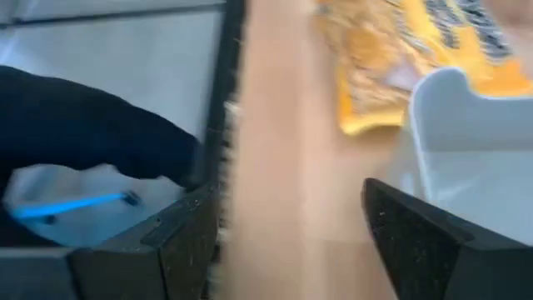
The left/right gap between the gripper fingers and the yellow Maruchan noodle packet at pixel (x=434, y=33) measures 11.6 cm to the right.
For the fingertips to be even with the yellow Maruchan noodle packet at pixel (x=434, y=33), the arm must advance 12.5 cm.
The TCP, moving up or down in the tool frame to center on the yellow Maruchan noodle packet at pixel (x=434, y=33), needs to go 6.7 cm up.
